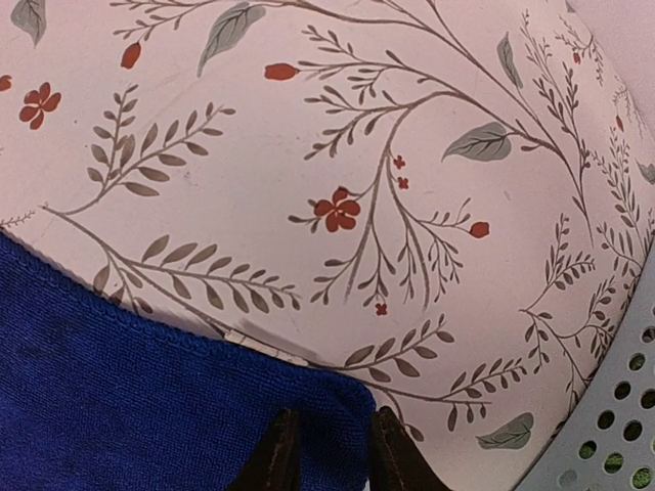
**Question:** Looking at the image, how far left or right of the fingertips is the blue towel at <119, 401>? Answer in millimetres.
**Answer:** 65 to the left

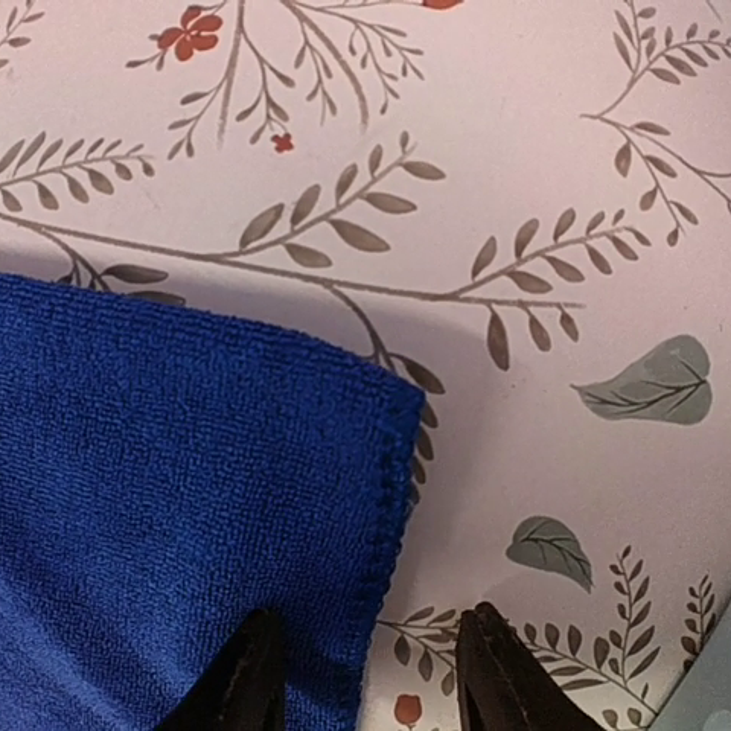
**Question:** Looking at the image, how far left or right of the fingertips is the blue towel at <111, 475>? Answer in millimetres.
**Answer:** 49 to the left

